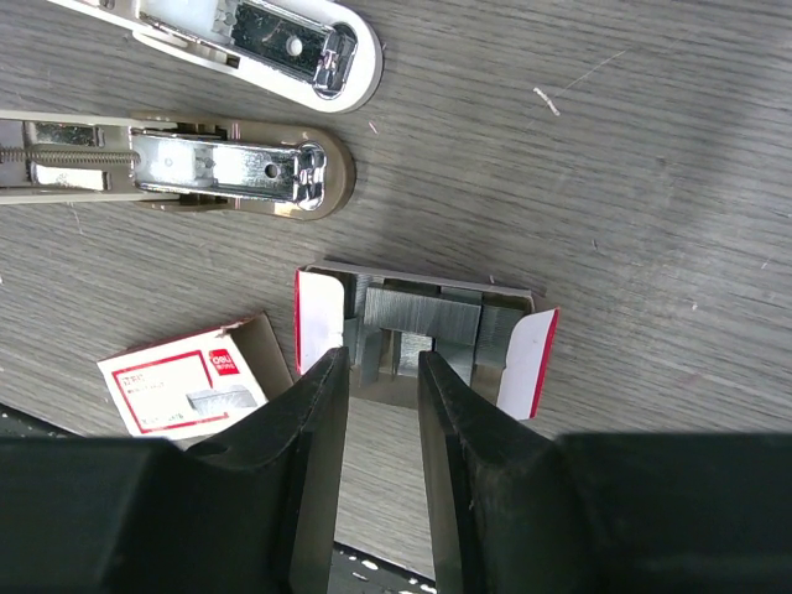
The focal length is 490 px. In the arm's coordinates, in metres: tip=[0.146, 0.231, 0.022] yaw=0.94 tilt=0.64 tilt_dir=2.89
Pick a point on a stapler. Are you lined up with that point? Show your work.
Stapler: pixel (163, 161)
Spot straight below the gripper: (386, 355)
Offset right in the picture ≈ -0.063 m
Offset up in the picture ≈ 0.059 m
Picture right, in the arm's axes = (cos(yaw), sin(yaw)) = (cos(0.94), sin(0.94)) = (0.590, 0.808)
Picture up, in the arm's axes = (-sin(yaw), cos(yaw)) = (-0.808, 0.590)
Move = offset right × picture right + offset up × picture up = -0.063 × (0.590, 0.808) + 0.059 × (-0.808, 0.590) = (-0.085, -0.016) m
New position = tip + move = (0.146, 0.231) + (-0.085, -0.016) = (0.061, 0.215) m
Distance to move = √((-0.085)² + (-0.016)²) = 0.086 m
Lined up (within 0.02 m)? 0.086 ≥ 0.02, so no
